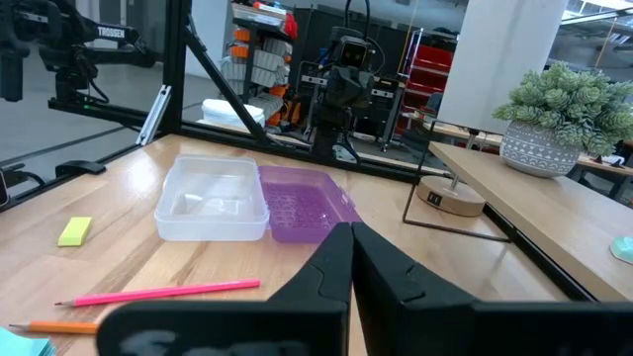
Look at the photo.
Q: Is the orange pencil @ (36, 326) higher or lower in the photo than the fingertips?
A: The orange pencil @ (36, 326) is lower in the photo.
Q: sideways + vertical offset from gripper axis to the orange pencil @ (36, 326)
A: About 22.3 cm left and 13.2 cm down.
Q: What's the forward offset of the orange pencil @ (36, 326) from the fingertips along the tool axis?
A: Approximately 8.8 cm.
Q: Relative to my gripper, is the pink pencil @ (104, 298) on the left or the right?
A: Going by the photo, left.
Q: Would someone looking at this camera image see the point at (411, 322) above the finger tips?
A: No.
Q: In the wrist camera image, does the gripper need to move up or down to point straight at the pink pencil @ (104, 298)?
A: Down, in the image.
